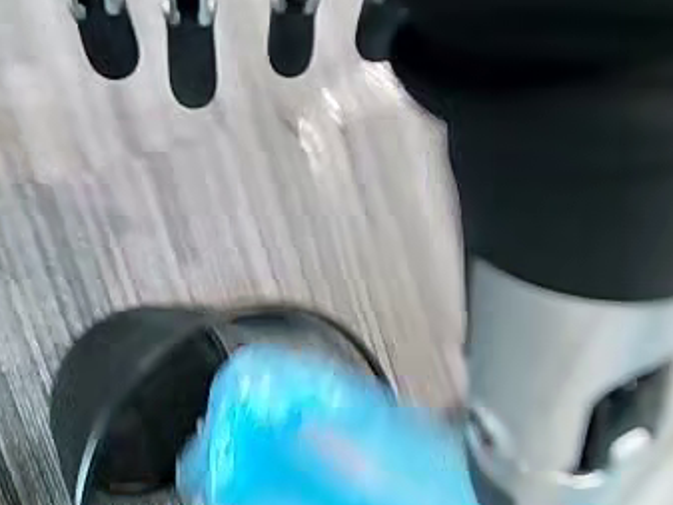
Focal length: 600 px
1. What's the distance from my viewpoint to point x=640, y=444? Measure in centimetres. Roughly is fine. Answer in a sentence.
The camera is 8 centimetres from point x=640, y=444.
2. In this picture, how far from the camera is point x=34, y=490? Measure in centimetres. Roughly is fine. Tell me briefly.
53 centimetres.
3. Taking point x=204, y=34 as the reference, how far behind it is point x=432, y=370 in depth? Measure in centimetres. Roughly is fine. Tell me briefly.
Approximately 61 centimetres.
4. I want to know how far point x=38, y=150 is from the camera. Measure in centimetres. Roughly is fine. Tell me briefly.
Estimated at 51 centimetres.
